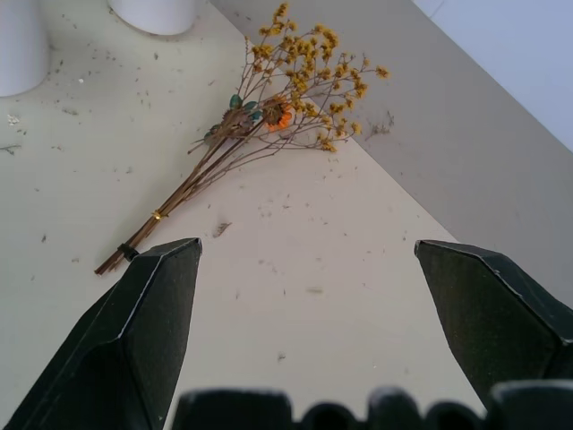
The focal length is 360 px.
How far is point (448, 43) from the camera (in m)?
0.641
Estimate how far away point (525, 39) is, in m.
0.574
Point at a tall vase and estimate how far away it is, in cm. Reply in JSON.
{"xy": [158, 17], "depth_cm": 32.3}
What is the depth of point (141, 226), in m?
0.262
